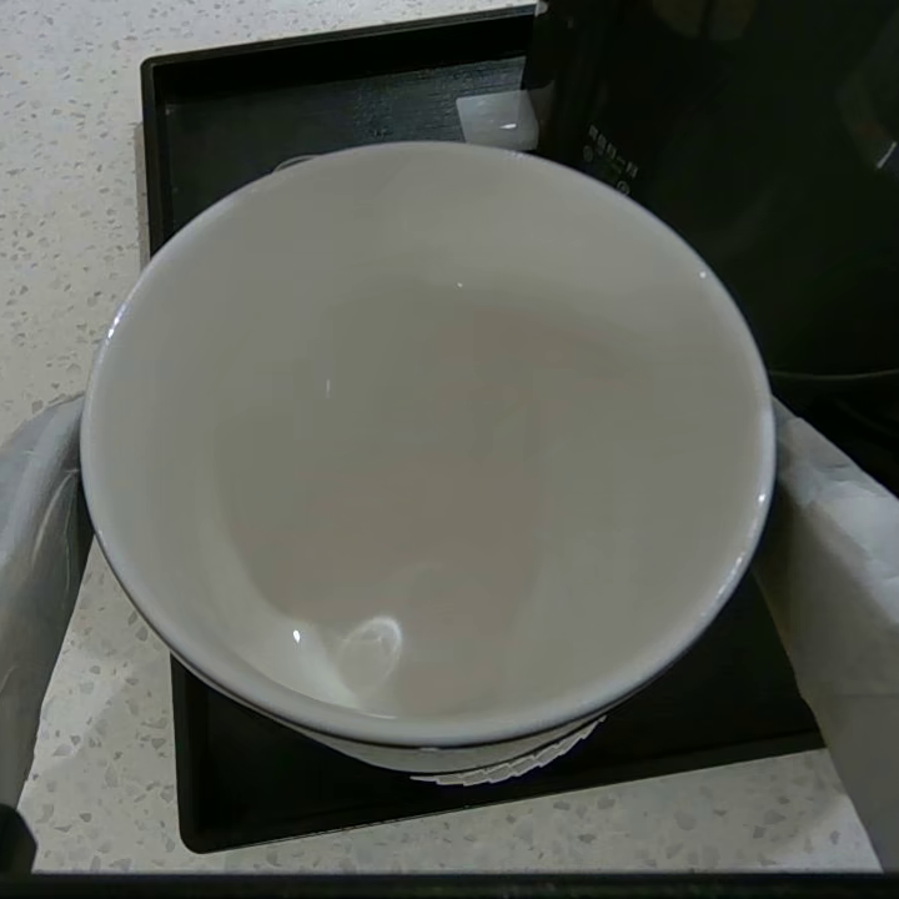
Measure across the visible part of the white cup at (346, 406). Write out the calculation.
Real size ≈ 9.0 cm
Edges: (128, 299), (730, 595)
Size in pixels = sqrt((730 - 128)^2 + (595 - 299)^2) = 671 px
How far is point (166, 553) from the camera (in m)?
0.119
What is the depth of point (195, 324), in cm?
12.6
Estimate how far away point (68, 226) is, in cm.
27.2
